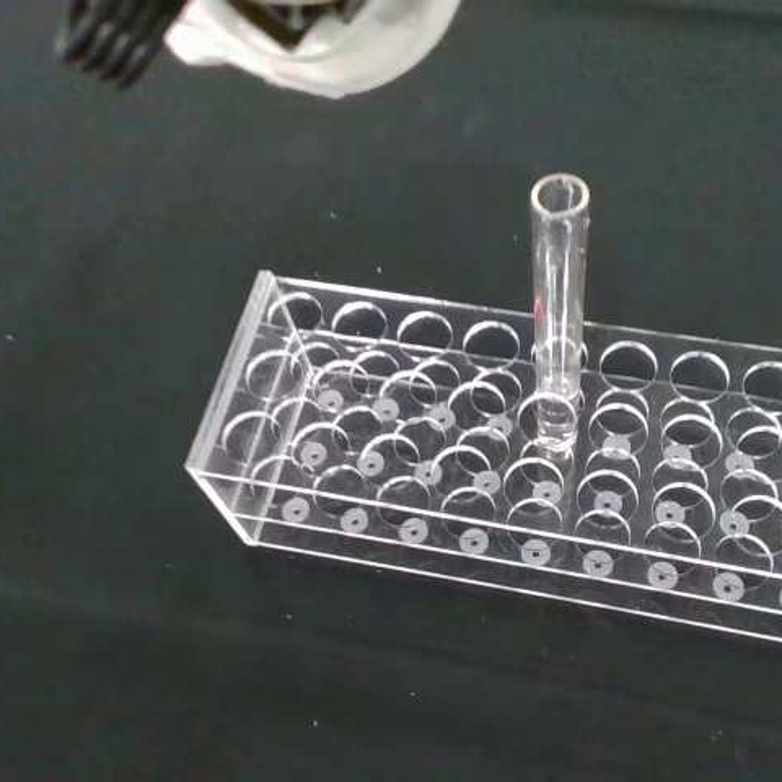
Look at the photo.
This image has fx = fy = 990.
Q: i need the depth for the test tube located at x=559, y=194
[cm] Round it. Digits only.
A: 28
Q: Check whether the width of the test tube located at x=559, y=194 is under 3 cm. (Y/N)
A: Y
